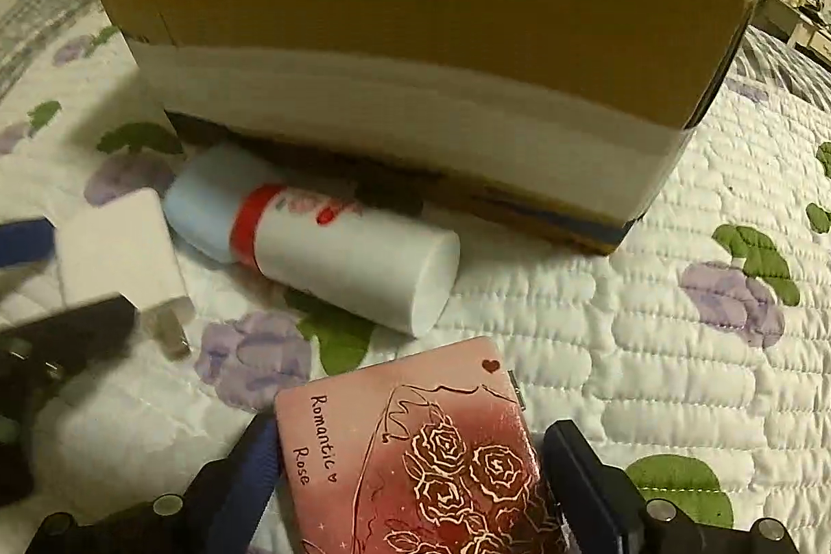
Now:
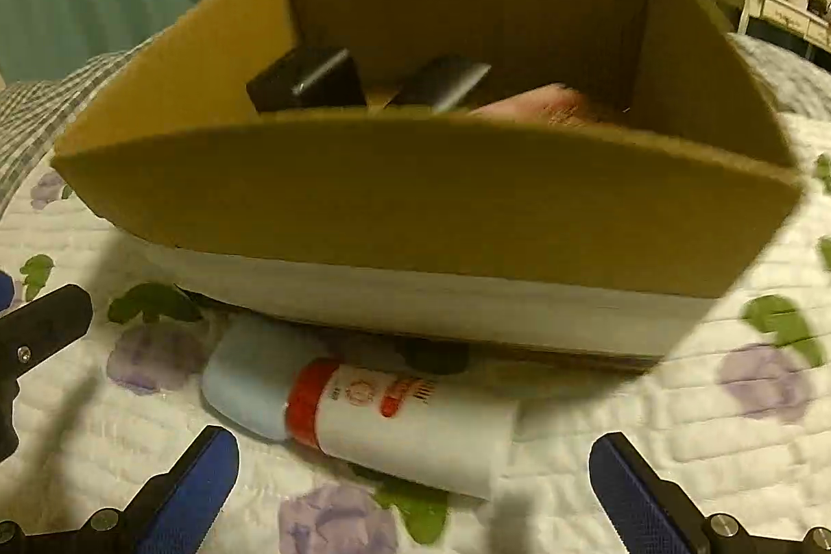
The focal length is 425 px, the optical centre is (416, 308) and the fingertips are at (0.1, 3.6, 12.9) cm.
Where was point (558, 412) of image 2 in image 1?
[502, 271]
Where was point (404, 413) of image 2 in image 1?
[338, 222]
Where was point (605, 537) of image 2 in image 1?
[532, 414]
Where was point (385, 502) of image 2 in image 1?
[308, 333]
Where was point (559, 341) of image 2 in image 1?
[513, 174]
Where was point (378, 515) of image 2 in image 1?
[297, 344]
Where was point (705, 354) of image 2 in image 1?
[669, 256]
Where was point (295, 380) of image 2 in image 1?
[248, 196]
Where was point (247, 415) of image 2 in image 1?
[198, 234]
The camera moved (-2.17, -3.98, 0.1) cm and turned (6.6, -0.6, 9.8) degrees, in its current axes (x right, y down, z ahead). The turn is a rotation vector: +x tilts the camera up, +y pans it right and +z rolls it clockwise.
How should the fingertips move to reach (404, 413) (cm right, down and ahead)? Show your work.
In image 1: (338, 222)
Lens distortion: small
With the camera's turn undone = (338, 222) rotated by (-6.6, 0.6, -9.8) degrees = (335, 286)
Disparity in y = 286 − 413 = -127 px
Pixels from centre = 286 − 308 = -22 px
Depth = (focal length × move down − pixels from centre × move ahead) ÷ disparity = (425 × (-3.98) − (-22) × 0.1) ÷ (-127) = (-1691.5 − (-2.2)) ÷ (-127) = -1689.3 ÷ (-127) = 13.3 cm
Right of the camera = (x − centre x) × depth ÷ focal length = (404 − 416) × 13.3 ÷ 425 = -0.4 cm
Down from the camera = (y − centre y) × depth ÷ focal length = (413 − 308) × 13.3 ÷ 425 = 3.3 cm
From the fingertips = (right, down, depth) − fingertips = (-0.4, 3.3, 13.3) − (0.1, 3.6, 12.9) = (-0.5, -0.3, 0.4) cm
Between the fingers? yes
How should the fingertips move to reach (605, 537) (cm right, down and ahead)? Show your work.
In image 1: (532, 414)
Lens distortion: too large to triangulate
Depth ≈ 11.9 cm
Right of the camera ≈ 6.5 cm
Down from the camera ≈ 7.8 cm
From the fingertips = (right, down, depth) − fingertips = (6.5, 7.8, 11.9) − (0.1, 3.6, 12.9) = (6.4, 4.2, -1.0) cm
Between the fingers? no
